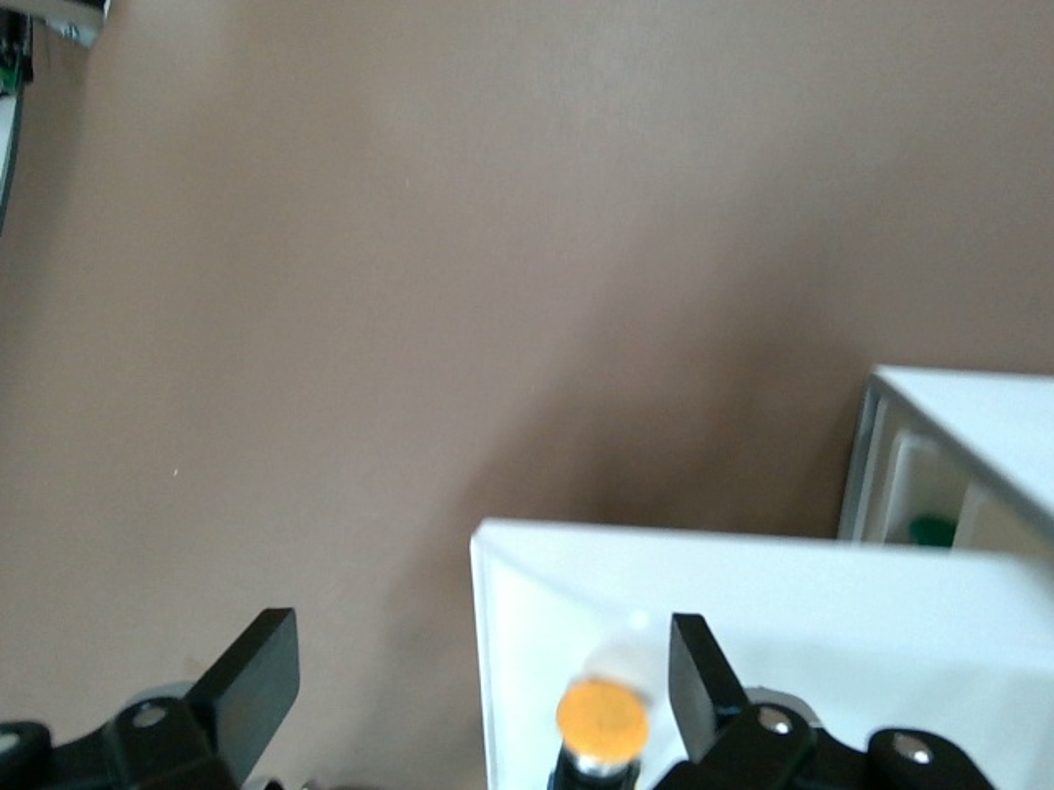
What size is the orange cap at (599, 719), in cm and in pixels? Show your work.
Actual size ≈ 3.7 cm
Edges: (559, 709), (647, 733)
Apparent size = √((647 - 559)² + (733 - 709)²) = 91 px
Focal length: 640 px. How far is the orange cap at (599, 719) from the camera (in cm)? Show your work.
Distance = focal length × actual size / apparent size = 640 × 3.7 / 91 = 26.0 cm
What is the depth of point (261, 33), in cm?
41.7
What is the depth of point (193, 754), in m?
0.10
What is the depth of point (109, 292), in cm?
50.0
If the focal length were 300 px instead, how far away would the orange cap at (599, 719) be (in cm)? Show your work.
Distance = focal length × actual size / apparent size = 300 × 3.7 / 91 = 12.2 cm
